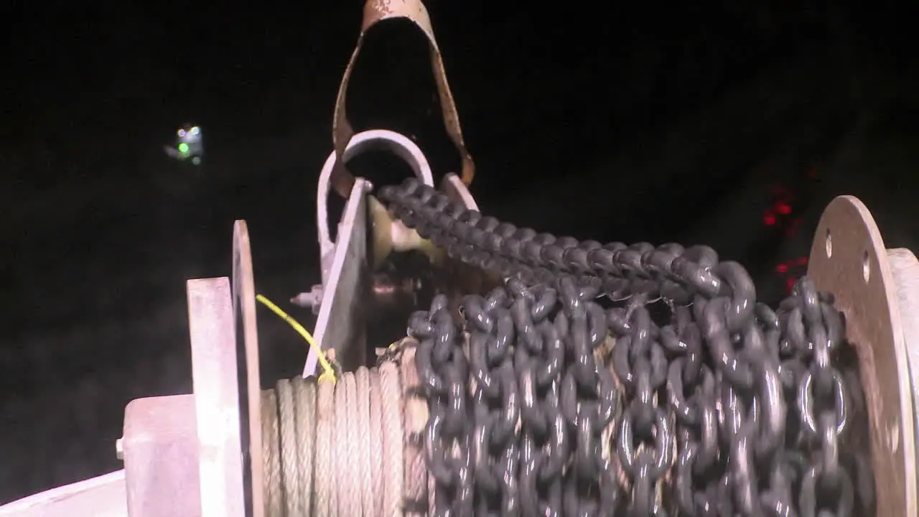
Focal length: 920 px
[request] Tell me which of the point at x=362, y=438 and the point at x=754, y=423 sits nearer to the lens.
[reply] The point at x=754, y=423.
[request] Distance of the yellow cord at x=305, y=334 relative to the point at x=682, y=363 (centimeters)? A rough figure will do.
[reply] Approx. 42 cm.
[request] Depth to the yellow cord, please. [centimeters] A rough figure will do.
[reply] Approx. 102 cm.
[request] If I'm looking through this camera, how far away is the point at x=682, y=363 (centimeters)? A rough figure will do.
[reply] Approx. 83 cm.
[request] How far does the point at x=563, y=359 lie from the point of view of this shot (centimeters)? A rough figure will do.
[reply] Approx. 85 cm.
